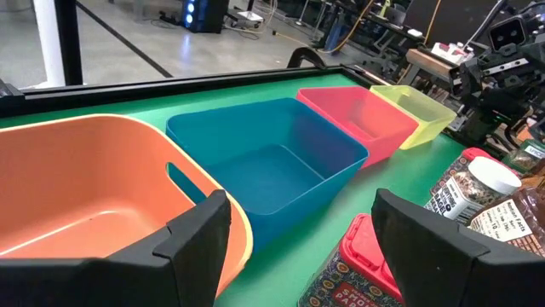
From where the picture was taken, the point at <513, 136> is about 70.4 cm away.
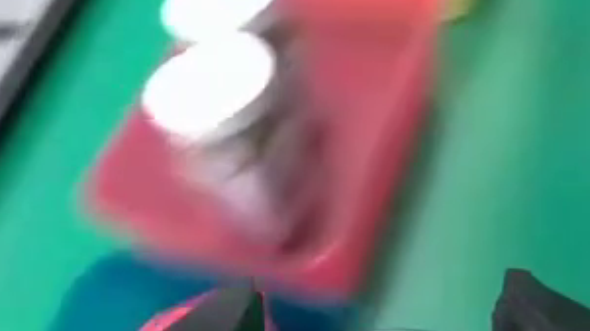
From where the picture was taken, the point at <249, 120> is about 26.7 cm away.
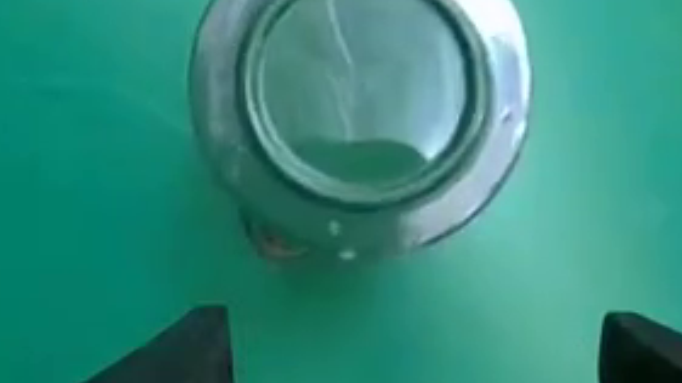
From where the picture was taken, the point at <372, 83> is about 10.1 cm away.
